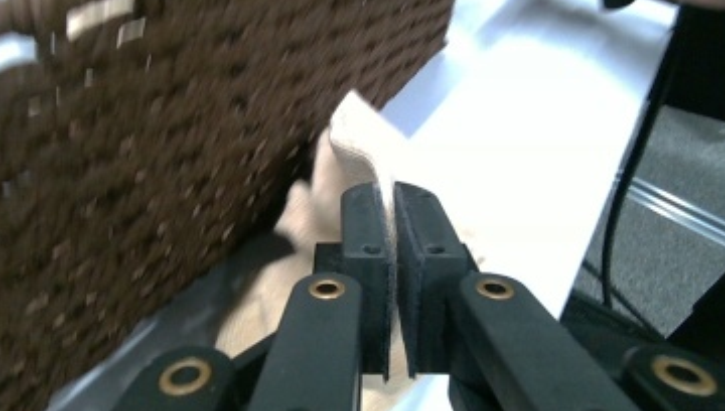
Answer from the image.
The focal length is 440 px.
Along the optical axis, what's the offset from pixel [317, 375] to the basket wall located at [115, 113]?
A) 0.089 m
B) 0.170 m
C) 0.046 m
C
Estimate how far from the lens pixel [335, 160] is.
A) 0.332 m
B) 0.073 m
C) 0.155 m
C
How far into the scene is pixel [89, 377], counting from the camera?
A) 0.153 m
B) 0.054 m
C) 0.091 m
A
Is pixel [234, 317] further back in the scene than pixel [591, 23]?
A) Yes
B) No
B
